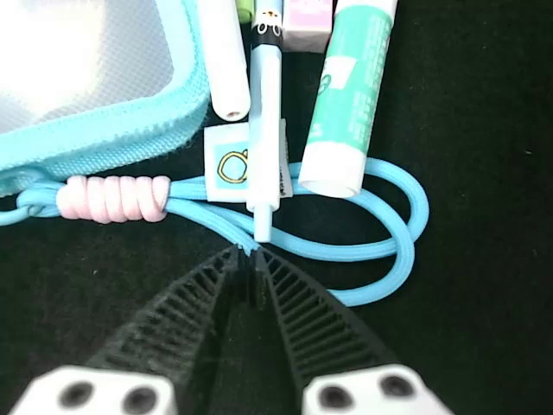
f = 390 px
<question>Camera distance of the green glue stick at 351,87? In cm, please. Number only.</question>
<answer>12.5</answer>
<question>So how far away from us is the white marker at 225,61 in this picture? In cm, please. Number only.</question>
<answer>11.9</answer>
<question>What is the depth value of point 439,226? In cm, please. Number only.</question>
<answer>14.2</answer>
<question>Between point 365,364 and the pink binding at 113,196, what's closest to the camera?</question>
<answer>point 365,364</answer>
